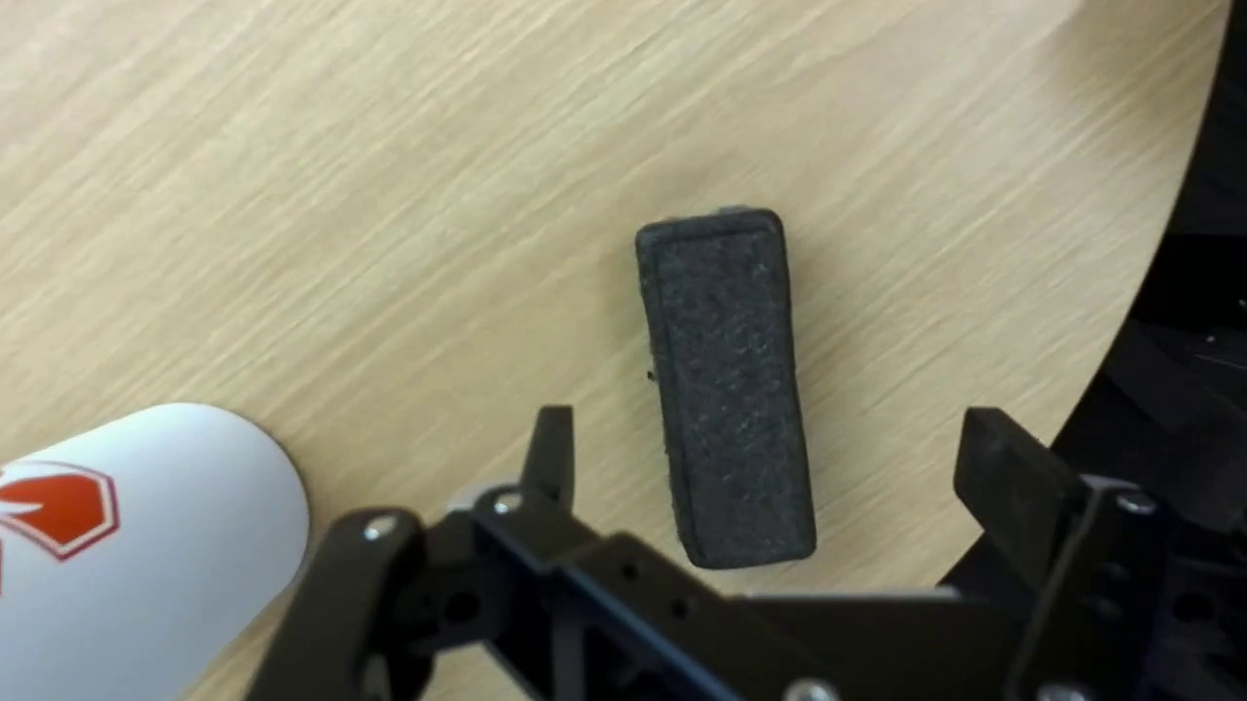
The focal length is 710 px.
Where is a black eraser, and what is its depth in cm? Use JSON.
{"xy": [712, 259], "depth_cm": 23.7}
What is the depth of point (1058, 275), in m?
0.260
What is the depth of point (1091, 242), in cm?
25.8
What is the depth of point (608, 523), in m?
0.287
